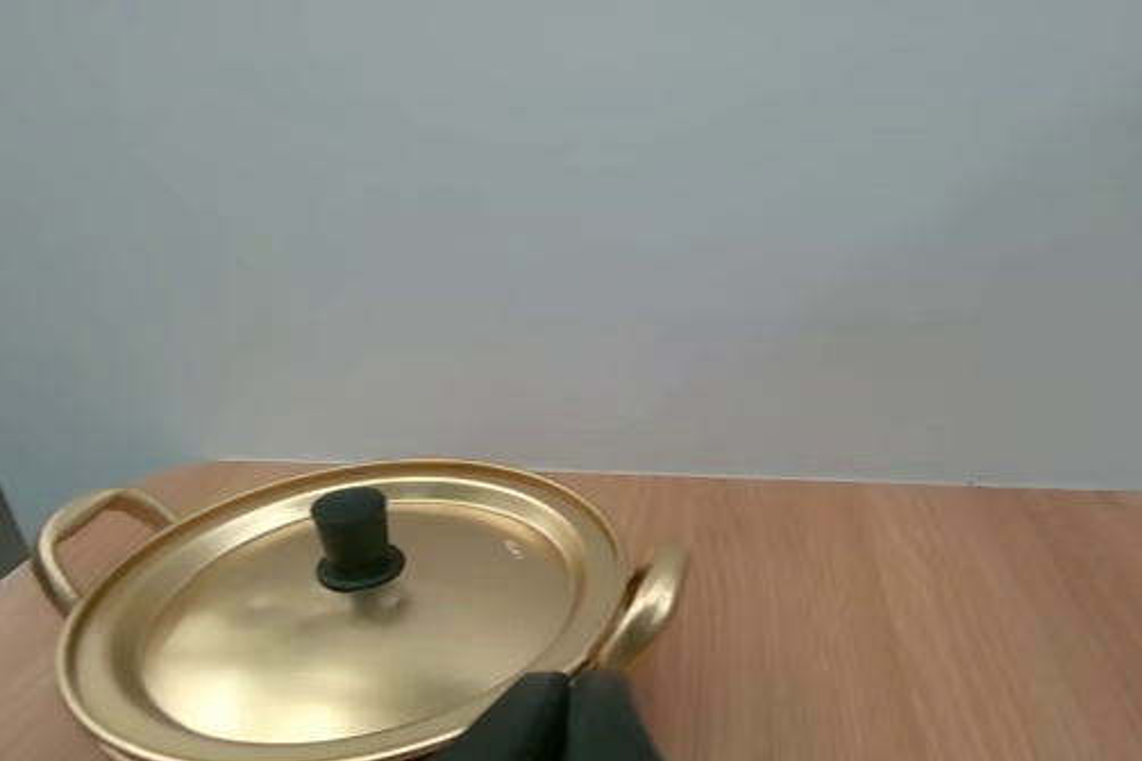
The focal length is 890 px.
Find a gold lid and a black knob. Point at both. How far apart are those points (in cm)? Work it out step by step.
Gold lid: pixel (228, 659), depth ≈ 25.5 cm
Black knob: pixel (348, 516), depth ≈ 26.9 cm
Offset across the image ≈ 5.1 cm
Depth offset = 26.9 - 25.5 = 1.4 cm
Straight-line distance = √(offset across the image² + depth offset²) = √(5.1² + 1.4²) = 5.3 cm
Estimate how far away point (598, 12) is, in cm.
39.1
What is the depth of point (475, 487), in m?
0.339
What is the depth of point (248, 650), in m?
0.258
